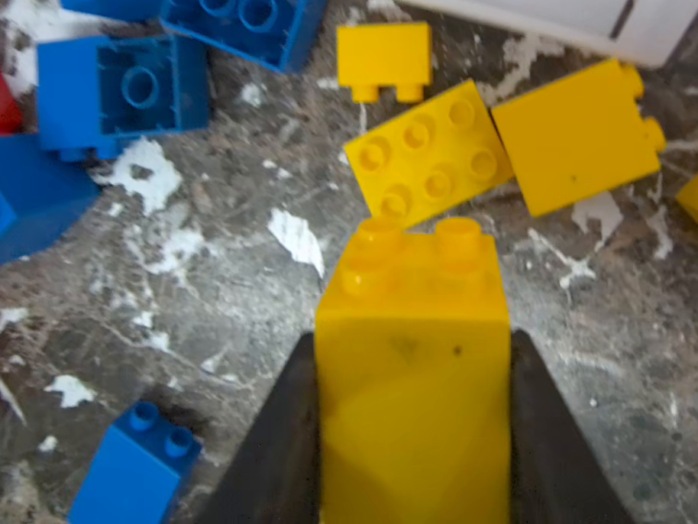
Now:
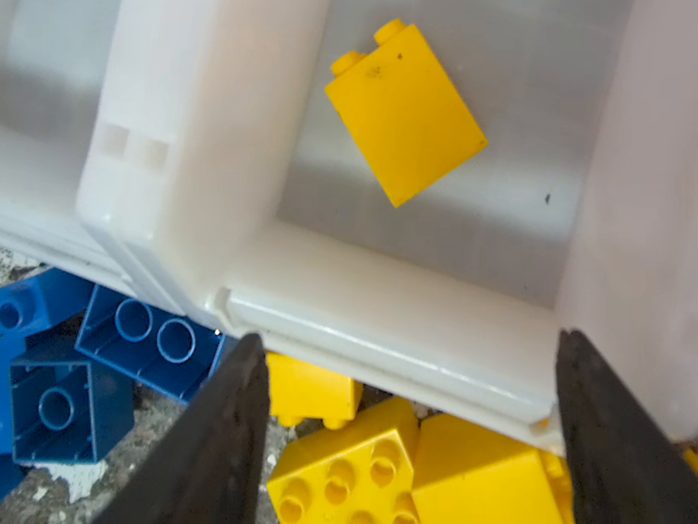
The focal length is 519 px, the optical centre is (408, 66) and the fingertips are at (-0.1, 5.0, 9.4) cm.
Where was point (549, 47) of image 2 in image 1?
out of view
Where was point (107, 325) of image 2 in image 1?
[191, 0]
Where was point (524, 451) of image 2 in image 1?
[606, 60]
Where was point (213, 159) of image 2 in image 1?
out of view
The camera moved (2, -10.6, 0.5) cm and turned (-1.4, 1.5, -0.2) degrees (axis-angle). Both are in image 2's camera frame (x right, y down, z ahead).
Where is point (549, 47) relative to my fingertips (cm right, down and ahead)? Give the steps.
Same point in image 1: out of view, so can't triangulate
Estimated depth ≈ 17.2 cm
Right of the camera = (x - centre x) · depth / focal length = (549 - 408) · 17.2 / 519 = 4.7 cm
Down from the camera = (y - centre y) · depth / focal length = (47 - 66) · 17.2 / 519 = -0.6 cm
From the fingertips = (right, down, depth) - fingertips = (4.7, -0.6, 17.2) - (-0.1, 5.0, 9.4) = (4.8, -5.6, 7.8) cm
Would closing now pinch that exact spot? no
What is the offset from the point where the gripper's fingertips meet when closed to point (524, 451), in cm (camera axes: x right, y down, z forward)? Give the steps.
Same point in image 1: (606, 60)
Lens distortion: small
Without the rotation = (606, 60) rotated by (1.4, -1.5, 0.2) degrees = (591, 48)
Disparity in y = 48 - 451 = -403 px
Pixels from centre = 48 - 66 = -18 px
Depth = (focal length · move down - pixels from centre · move ahead) / disparity = (519 · (-10.6) - (-18) · 0.5) / (-403) = (-5501.4 - (-9)) / (-403) = -5492.4 / (-403) = 13.6 cm
Right of the camera ≈ 3.0 cm
Down from the camera ≈ 9.5 cm
From the fingertips = (right, down, depth) - fingertips = (3.0, 9.5, 13.6) - (-0.1, 5.0, 9.4) = (3.1, 4.5, 4.2) cm
Would closing now pinch that exact spot? no
